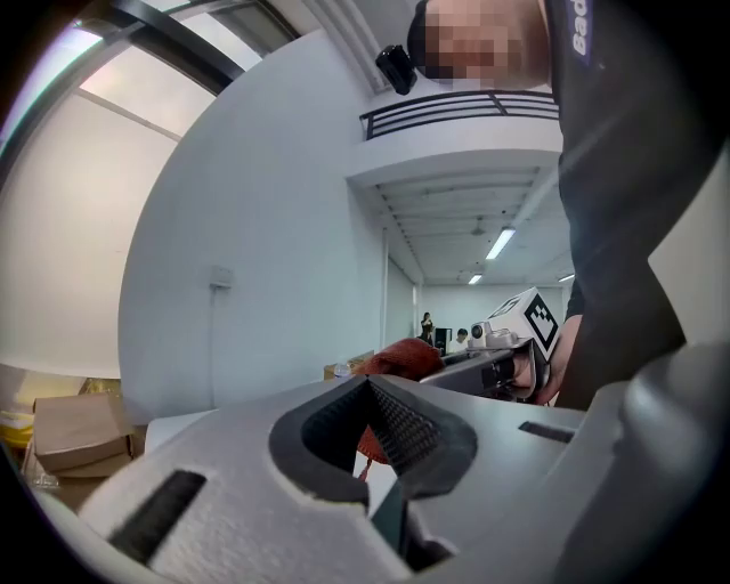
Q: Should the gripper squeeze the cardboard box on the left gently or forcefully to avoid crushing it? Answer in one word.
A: Gently
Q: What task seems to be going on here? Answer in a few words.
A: Handling a reddish item with hand-held grippers
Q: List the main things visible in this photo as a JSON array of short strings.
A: ["gripper jaws", "person in dark clothing", "hand-held device with a marker cube", "dark red object", "cardboard box", "white wall", "balcony railing", "ceiling lights"]
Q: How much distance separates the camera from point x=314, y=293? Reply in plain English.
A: 3.6 ft from the camera.
